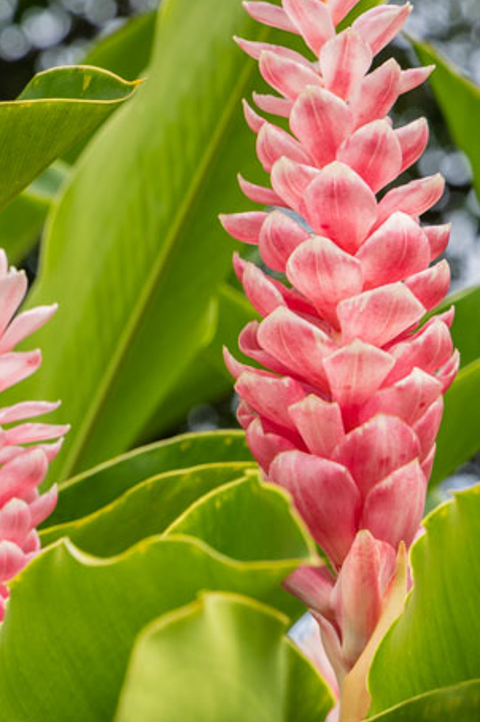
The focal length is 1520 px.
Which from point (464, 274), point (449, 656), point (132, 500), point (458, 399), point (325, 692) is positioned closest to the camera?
point (325, 692)

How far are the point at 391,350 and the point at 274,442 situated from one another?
5 cm

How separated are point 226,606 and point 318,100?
0.22 m

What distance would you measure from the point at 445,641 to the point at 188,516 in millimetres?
98

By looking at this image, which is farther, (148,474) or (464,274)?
(464,274)

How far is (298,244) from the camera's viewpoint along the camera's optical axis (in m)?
0.52

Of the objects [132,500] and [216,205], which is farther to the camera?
[216,205]

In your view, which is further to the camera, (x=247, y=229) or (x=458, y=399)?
(x=458, y=399)

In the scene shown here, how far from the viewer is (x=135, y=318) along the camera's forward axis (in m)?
1.03

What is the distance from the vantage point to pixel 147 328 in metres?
1.04

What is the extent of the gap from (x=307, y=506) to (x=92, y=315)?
552mm

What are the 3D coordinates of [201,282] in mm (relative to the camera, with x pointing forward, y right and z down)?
(1022, -26, -52)

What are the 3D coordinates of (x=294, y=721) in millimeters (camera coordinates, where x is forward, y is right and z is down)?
(396, 15, 95)

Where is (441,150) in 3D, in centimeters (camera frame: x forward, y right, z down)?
(632, 81, -84)

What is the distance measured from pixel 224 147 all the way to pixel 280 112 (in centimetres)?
42

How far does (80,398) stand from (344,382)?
577 mm

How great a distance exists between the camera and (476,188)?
128cm

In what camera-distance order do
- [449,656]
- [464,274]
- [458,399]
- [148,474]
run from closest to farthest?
[449,656] < [148,474] < [458,399] < [464,274]

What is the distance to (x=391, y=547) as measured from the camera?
1.70ft

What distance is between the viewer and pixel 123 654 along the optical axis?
1.39ft

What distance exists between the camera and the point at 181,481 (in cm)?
63

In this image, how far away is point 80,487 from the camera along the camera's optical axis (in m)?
0.82

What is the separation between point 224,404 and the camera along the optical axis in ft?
21.2
